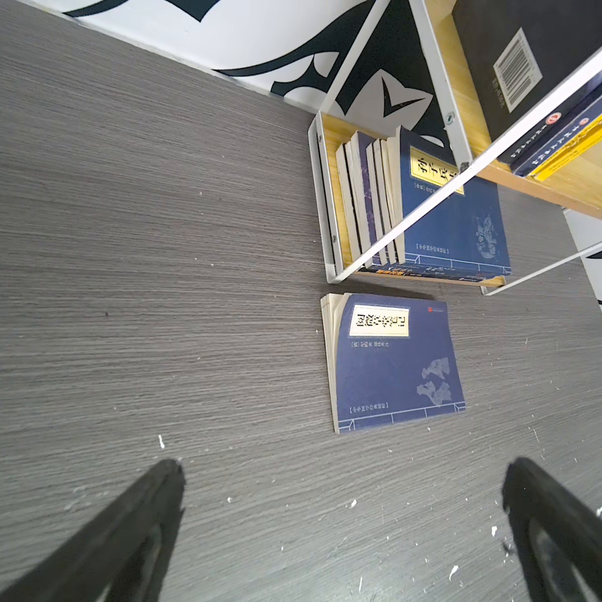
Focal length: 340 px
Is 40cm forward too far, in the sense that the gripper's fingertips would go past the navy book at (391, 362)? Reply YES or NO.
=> YES
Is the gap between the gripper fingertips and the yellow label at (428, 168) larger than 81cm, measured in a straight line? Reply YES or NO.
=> NO
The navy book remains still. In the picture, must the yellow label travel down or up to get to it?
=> down
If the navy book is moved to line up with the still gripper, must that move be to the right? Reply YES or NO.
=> NO
